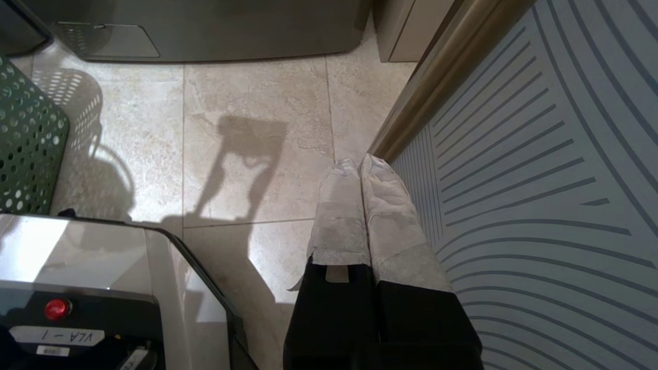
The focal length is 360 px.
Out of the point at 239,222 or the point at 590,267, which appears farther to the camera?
the point at 239,222

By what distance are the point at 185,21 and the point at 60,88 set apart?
1.153 feet

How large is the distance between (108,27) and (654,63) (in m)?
0.811

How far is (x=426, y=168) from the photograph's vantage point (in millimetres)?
371

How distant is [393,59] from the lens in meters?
0.842

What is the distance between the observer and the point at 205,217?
2.451ft

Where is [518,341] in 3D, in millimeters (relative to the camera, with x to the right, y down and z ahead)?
(124, 103, 236)

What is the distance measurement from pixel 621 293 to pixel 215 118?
76.6 centimetres

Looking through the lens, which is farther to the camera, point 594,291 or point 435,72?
point 435,72

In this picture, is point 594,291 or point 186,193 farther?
point 186,193

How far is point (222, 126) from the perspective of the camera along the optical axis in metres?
0.792

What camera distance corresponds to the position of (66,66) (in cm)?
79.3

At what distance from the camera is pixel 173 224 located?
0.739 meters

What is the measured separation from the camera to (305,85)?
2.713ft

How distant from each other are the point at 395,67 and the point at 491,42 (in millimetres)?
638

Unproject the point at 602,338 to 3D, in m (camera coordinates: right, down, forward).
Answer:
(0.131, 0.074, 0.172)

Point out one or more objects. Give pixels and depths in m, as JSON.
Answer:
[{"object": "line-patterned panel", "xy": [529, 176], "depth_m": 0.216}]

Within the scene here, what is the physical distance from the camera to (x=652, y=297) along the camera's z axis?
0.484ft
